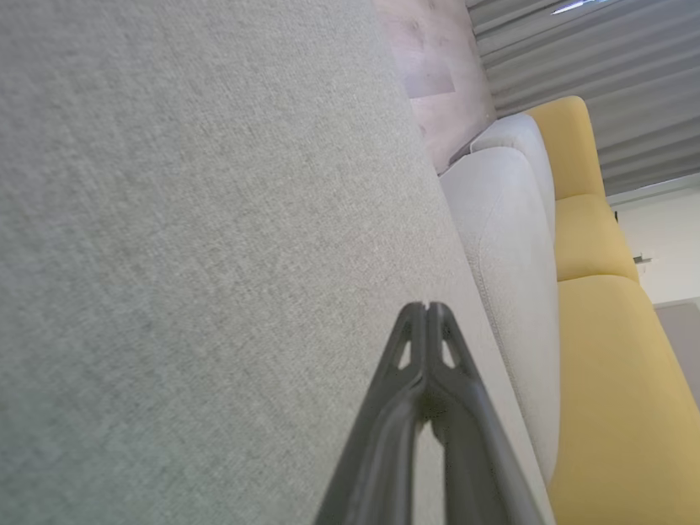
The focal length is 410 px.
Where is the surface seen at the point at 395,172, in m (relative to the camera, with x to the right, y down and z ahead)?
(0.034, -0.067, 0.305)

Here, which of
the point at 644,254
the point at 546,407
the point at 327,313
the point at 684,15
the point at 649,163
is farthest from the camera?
the point at 649,163

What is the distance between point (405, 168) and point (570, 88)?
3.45m

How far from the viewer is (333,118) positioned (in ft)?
0.81

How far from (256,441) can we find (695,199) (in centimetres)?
335.7

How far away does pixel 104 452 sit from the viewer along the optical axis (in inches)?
4.55

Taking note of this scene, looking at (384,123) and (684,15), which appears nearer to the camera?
(384,123)

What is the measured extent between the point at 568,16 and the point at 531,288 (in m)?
3.07

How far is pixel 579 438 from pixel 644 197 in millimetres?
2778

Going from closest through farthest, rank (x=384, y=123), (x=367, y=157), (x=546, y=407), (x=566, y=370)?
1. (x=367, y=157)
2. (x=384, y=123)
3. (x=546, y=407)
4. (x=566, y=370)

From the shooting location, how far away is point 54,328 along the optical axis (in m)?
0.11

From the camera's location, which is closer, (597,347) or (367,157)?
(367,157)

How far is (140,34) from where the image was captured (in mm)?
153

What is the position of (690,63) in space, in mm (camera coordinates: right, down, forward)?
(2467, -1479, 2631)

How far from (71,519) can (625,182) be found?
152.72 inches

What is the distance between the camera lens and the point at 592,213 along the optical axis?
82.27 inches

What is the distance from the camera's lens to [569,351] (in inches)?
45.15

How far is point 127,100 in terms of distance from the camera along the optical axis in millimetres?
144

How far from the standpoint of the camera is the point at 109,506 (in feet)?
0.37

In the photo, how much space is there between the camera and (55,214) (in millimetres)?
120

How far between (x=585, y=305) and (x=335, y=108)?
1.40 metres

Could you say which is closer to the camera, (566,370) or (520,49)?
(566,370)

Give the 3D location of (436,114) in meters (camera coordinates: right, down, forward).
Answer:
(0.383, -0.655, 1.802)
